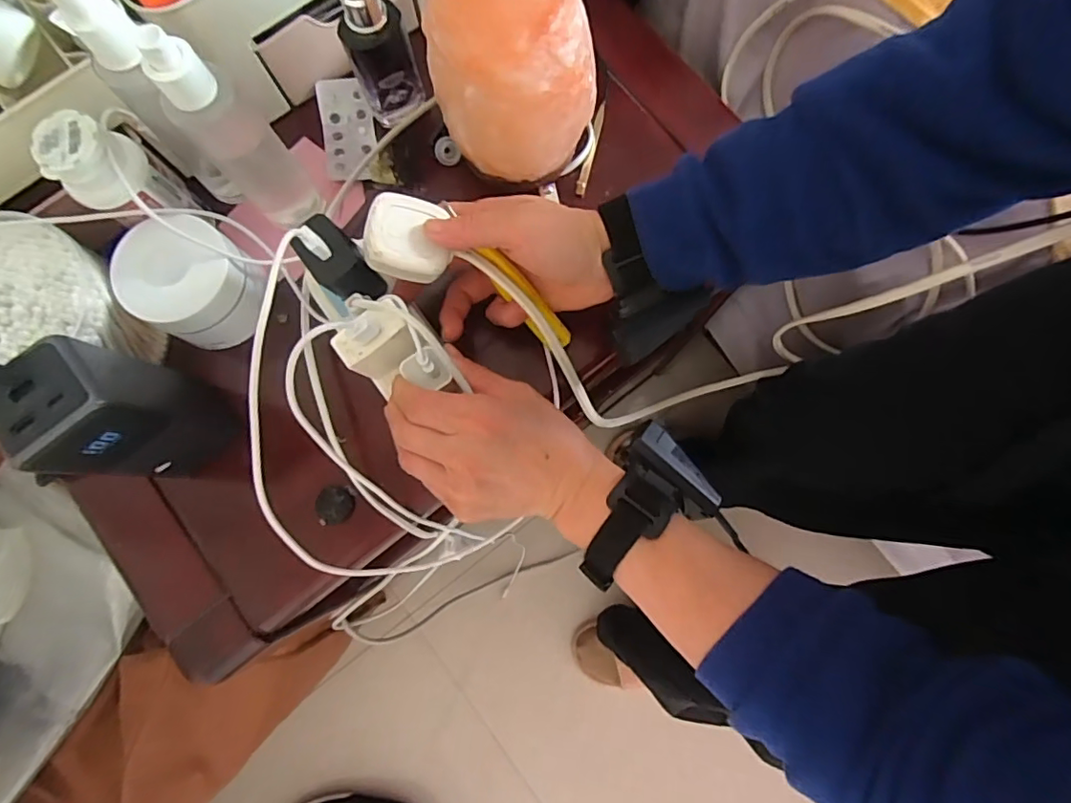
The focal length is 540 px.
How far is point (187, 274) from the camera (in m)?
0.347
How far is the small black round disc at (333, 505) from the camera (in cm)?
38.4
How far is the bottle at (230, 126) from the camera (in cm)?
34.6
